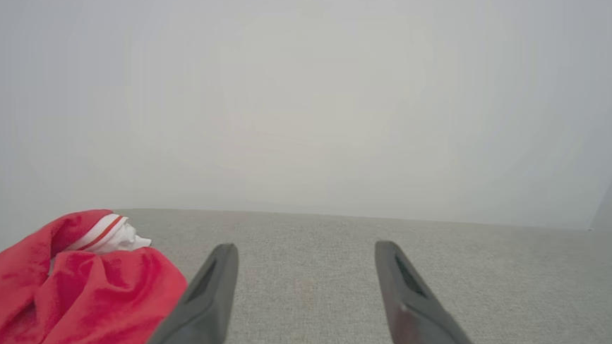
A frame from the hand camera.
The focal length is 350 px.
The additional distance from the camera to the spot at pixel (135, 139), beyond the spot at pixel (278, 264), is 0.23 m.
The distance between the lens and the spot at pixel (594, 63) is 0.60 m.
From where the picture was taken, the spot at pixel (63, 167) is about 0.59 m away.
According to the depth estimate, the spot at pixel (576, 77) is 0.61 m from the camera.
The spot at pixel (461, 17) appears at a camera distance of 0.55 m.
